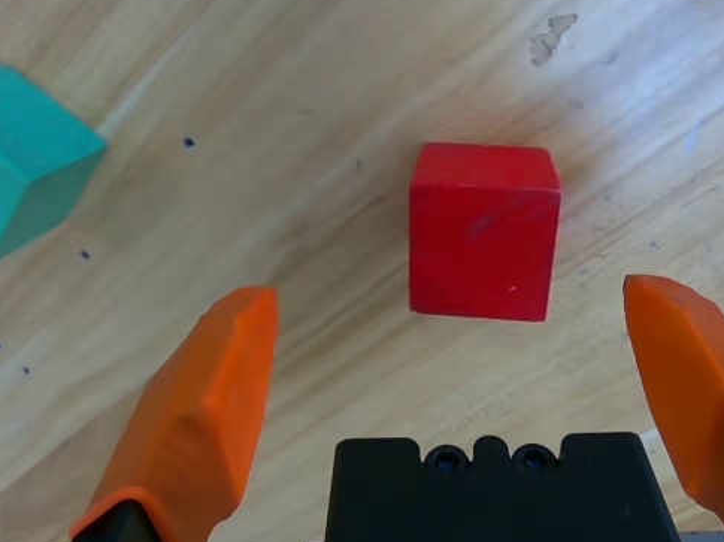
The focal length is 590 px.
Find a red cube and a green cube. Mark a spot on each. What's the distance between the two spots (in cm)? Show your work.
Red cube: pixel (485, 229), depth ≈ 15.7 cm
Green cube: pixel (6, 160), depth ≈ 16.6 cm
Offset in the image plane ≈ 13.7 cm
Depth offset = 16.6 − 15.7 = 0.9 cm
Total distance = √(offset in the image plane² + depth offset²) = √(13.7² + 0.9²) = 13.7 cm
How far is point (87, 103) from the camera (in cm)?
19.6
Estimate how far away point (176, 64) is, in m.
0.19
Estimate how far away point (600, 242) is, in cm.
19.8
